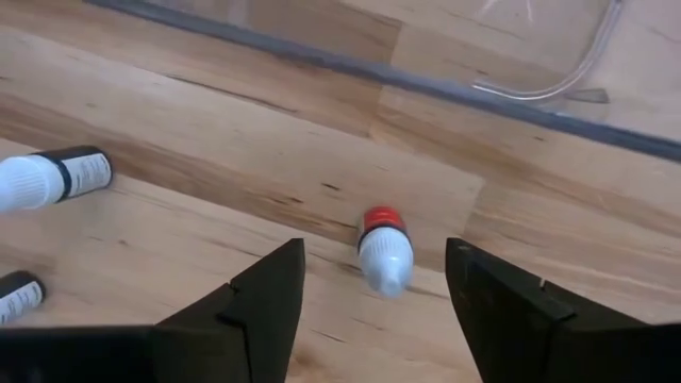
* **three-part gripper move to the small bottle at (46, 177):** Left by 10.9 centimeters / up by 2.1 centimeters / forward by 1.1 centimeters
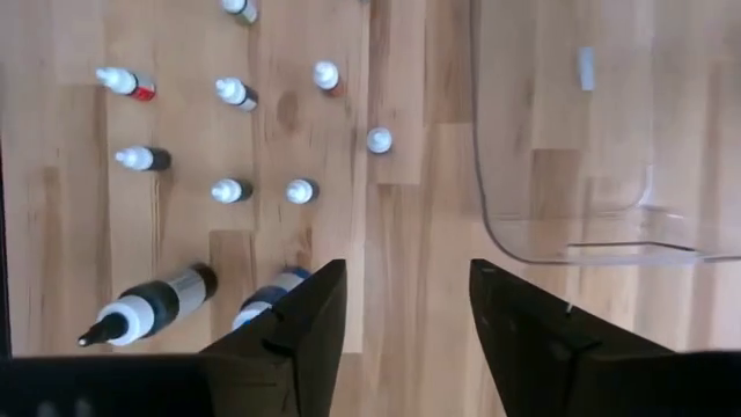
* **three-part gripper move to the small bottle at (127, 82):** Left by 19.8 centimeters / up by 4.6 centimeters / forward by 20.0 centimeters
